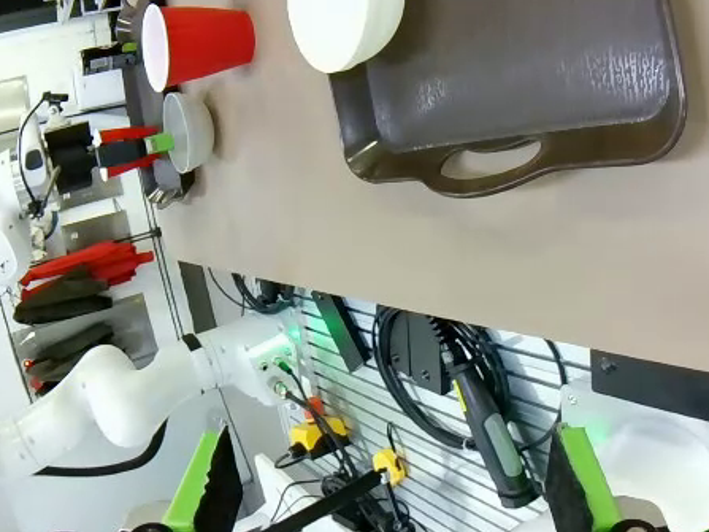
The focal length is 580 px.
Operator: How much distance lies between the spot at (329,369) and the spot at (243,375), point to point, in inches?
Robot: 6.7 in
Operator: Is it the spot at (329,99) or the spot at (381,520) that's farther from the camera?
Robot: The spot at (381,520)
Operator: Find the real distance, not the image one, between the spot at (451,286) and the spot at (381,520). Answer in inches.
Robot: 25.6 in
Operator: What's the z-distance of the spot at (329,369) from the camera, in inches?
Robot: 39.5 in
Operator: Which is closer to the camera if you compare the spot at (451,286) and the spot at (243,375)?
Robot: The spot at (451,286)
